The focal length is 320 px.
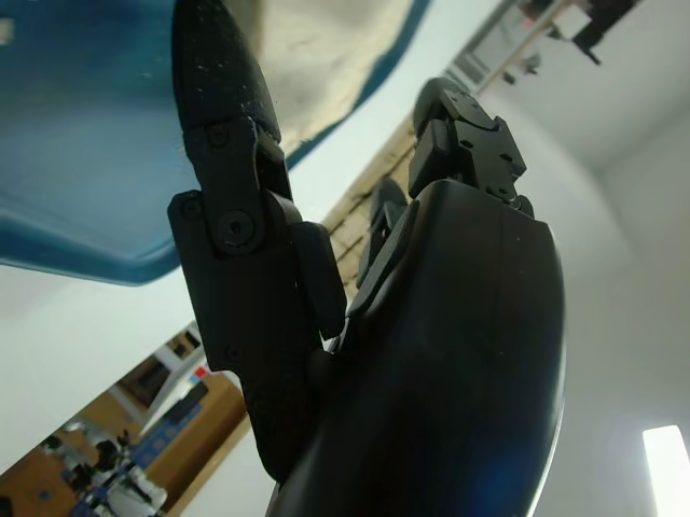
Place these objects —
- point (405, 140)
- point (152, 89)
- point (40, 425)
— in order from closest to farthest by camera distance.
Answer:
1. point (152, 89)
2. point (40, 425)
3. point (405, 140)

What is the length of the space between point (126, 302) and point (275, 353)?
23.4 centimetres

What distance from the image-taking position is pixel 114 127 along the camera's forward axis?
4.63 inches

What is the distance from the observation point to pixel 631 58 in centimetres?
308.7

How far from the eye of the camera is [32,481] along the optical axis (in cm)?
220.4

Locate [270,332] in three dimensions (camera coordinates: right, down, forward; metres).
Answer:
(-0.015, 0.019, 0.076)

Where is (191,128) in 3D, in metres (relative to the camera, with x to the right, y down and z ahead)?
(-0.032, -0.028, 0.074)

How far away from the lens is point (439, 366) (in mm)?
64

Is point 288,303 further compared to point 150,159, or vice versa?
point 150,159

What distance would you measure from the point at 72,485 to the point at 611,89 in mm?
5616

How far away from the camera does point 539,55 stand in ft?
10.68

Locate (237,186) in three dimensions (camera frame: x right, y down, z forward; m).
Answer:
(-0.022, -0.015, 0.074)

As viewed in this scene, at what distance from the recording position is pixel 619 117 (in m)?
3.38

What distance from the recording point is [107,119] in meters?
0.11

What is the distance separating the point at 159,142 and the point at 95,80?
43mm

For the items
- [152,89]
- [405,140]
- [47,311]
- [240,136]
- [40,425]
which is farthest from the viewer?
[405,140]

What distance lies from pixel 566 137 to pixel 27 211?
4.59 meters

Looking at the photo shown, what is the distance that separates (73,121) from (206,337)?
0.09 metres

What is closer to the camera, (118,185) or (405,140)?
(118,185)

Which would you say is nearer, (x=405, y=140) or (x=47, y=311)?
(x=47, y=311)

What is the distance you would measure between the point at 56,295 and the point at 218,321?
159 mm

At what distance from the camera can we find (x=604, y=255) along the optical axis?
10.789 feet

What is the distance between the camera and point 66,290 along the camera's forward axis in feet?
0.58
